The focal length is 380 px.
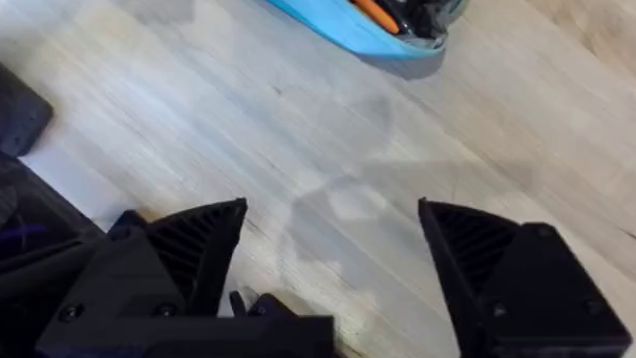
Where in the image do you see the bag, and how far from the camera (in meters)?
(335,23), 0.321 meters

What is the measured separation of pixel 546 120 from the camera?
14.14 inches

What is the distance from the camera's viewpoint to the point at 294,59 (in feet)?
1.27

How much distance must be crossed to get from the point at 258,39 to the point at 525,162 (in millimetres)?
290

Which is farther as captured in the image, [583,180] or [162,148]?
[162,148]

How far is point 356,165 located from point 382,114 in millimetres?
57

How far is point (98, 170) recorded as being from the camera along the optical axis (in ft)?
1.40

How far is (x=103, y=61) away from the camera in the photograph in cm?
41.3

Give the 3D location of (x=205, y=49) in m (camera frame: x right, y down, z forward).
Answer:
(-0.116, -0.133, 0.397)

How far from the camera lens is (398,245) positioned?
39.0 centimetres

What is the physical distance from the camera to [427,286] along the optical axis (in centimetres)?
38.9

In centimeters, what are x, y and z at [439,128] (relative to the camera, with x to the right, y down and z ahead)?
(11.9, -5.0, 37.3)

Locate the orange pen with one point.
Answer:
(363,4)

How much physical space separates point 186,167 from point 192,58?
0.11 m

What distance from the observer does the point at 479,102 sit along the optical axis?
1.201 feet

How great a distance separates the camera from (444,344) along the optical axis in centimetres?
39.3

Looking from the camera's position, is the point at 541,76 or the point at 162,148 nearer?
the point at 541,76

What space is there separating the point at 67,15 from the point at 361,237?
0.39 metres

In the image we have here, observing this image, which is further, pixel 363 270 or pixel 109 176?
pixel 109 176
